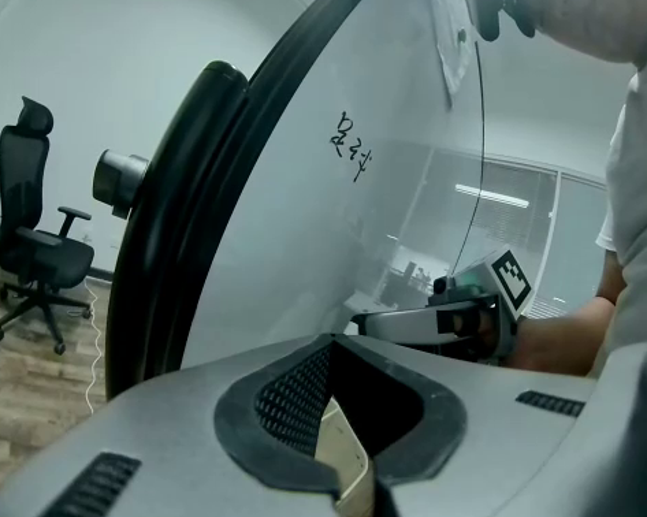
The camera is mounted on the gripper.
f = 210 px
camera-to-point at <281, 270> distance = 13 centimetres.
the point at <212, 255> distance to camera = 9 centimetres.
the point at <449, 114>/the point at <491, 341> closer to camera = The point at <491, 341>.
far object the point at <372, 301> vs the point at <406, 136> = The point at <372, 301>.
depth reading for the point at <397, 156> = 18 centimetres.
